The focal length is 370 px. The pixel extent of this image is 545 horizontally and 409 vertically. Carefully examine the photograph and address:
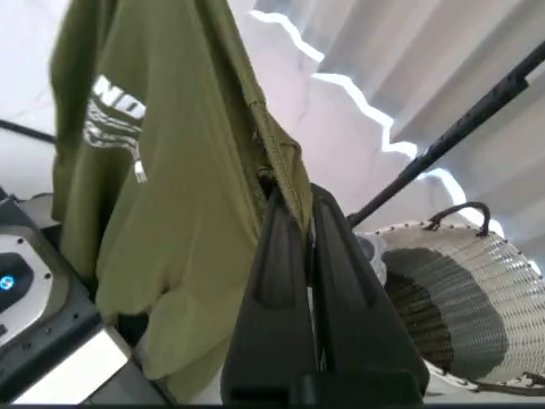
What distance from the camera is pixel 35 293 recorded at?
45.5 cm

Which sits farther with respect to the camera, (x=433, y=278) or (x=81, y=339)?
(x=433, y=278)

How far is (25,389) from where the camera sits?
0.407 meters

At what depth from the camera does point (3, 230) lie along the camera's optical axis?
481 mm

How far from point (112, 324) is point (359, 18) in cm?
133.6

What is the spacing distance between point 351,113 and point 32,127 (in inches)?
44.36

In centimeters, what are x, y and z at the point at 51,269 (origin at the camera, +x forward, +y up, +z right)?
(47.2, -8.5, -28.5)

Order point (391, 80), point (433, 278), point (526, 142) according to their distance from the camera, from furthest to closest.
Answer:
point (391, 80)
point (526, 142)
point (433, 278)

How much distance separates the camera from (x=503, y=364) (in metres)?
0.800

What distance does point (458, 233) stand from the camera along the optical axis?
2.572 ft

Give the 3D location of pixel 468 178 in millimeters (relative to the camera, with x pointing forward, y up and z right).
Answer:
(1405, 97, 746)

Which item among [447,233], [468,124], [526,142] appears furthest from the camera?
[526,142]

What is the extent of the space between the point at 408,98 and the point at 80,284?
1.308 metres

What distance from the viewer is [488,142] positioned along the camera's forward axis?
127.5cm

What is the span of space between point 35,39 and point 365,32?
1.148 meters

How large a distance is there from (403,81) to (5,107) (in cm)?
131.9

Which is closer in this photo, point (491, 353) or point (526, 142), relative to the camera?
point (491, 353)

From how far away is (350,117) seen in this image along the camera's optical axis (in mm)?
1500

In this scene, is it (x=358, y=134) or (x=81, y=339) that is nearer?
(x=81, y=339)

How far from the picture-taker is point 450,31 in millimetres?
1180

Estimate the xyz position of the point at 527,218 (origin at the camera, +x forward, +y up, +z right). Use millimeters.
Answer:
(1315, -51, 911)

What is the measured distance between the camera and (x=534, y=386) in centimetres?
59.5

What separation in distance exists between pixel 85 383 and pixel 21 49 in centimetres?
116.8
